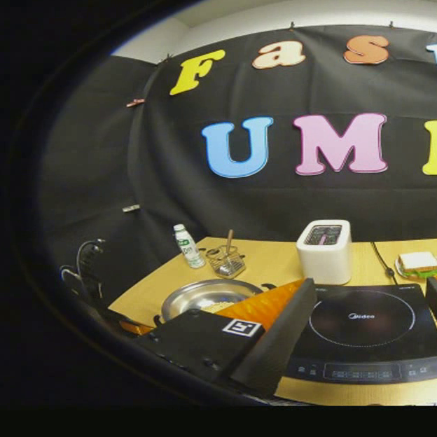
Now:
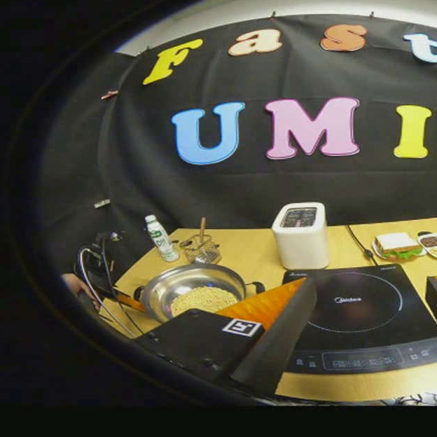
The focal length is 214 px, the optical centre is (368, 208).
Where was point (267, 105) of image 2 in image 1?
[295, 120]
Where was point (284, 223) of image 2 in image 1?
[309, 239]
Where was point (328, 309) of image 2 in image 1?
[342, 325]
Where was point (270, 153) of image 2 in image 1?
[299, 168]
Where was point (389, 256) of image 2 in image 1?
[410, 275]
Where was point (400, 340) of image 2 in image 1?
[404, 356]
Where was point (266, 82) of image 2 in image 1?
[293, 96]
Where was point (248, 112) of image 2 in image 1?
[277, 127]
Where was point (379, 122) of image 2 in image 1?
[407, 139]
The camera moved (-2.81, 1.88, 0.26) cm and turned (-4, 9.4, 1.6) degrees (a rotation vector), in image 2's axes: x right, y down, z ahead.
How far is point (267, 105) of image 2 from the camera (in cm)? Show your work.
Same point in image 1: (295, 120)
Lens distortion: too large to triangulate
Estimated depth: about 71.0 cm
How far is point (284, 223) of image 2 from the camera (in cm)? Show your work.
Same point in image 1: (309, 239)
Lens distortion: too large to triangulate
Estimated depth: about 49.8 cm
